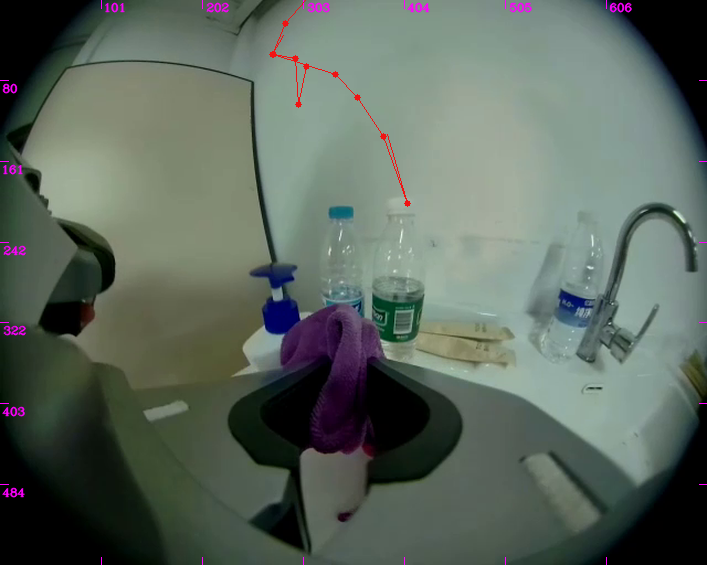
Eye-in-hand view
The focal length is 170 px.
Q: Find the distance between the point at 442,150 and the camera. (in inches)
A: about 9.3 inches
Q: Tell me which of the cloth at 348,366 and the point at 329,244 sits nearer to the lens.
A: the cloth at 348,366
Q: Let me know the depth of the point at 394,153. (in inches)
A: about 11.1 inches
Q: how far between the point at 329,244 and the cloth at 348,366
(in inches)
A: about 6.4 inches
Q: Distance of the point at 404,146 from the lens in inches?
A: about 10.5 inches
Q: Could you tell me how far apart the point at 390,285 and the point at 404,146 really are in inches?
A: about 11.2 inches
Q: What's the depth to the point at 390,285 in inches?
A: about 7.3 inches
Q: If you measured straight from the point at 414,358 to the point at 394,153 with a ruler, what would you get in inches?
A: about 14.8 inches
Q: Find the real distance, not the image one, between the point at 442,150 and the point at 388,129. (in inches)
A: about 4.8 inches
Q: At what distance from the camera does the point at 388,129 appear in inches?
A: about 10.7 inches
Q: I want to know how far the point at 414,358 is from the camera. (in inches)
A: about 9.4 inches
